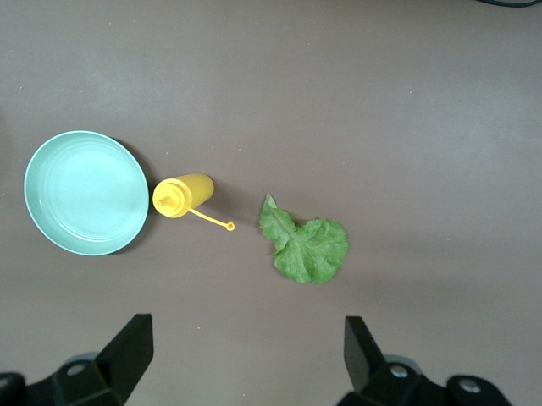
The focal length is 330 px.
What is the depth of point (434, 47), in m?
0.489
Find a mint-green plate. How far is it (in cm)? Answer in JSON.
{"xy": [85, 185], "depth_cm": 53.0}
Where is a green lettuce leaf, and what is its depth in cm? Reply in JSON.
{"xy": [313, 249], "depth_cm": 53.2}
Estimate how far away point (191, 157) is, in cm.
52.4
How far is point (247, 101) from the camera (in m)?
0.508
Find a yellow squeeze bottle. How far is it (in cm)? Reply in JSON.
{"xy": [178, 194], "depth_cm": 38.1}
